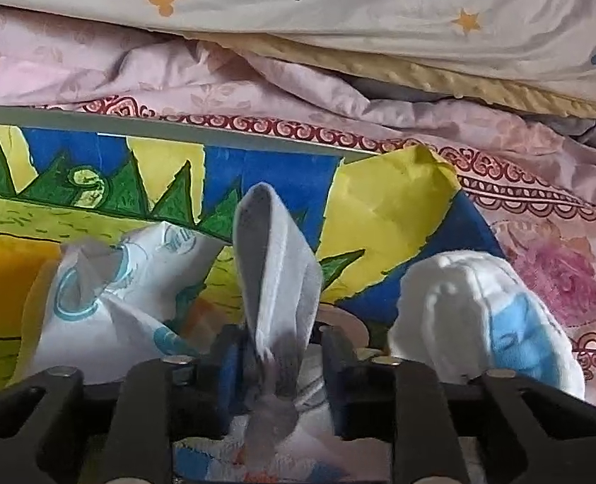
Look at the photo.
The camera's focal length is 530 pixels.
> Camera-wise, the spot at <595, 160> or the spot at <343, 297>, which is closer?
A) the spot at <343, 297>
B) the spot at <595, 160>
A)
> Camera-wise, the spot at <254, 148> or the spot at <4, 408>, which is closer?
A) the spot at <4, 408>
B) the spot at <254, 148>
A)
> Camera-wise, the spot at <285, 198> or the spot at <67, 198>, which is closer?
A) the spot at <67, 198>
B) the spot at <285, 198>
A)
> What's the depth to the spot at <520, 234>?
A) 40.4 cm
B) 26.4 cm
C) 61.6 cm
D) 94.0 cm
A)
